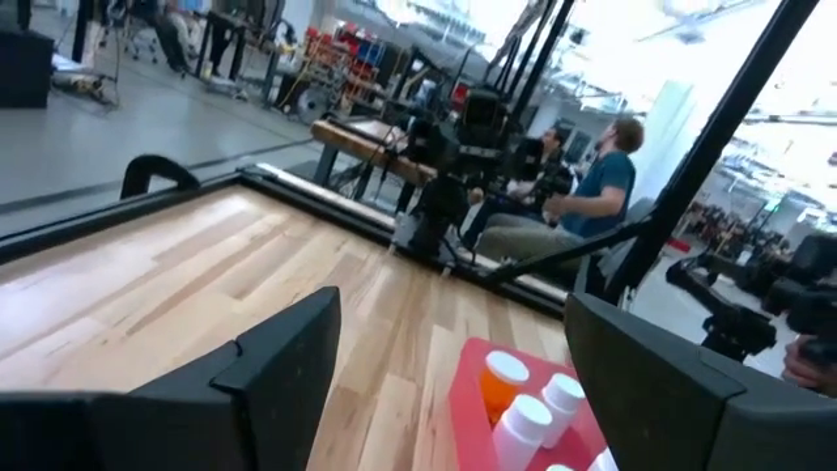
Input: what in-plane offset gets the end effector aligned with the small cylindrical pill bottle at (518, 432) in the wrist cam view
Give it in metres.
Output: right 0.073 meters; down 0.226 meters
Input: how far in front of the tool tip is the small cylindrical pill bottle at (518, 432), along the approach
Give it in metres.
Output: 0.190 meters
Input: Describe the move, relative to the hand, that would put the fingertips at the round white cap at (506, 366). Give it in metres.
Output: right 0.075 meters; down 0.211 meters; forward 0.261 meters
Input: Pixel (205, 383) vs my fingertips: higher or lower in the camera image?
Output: lower
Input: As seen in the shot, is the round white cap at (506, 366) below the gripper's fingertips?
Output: yes
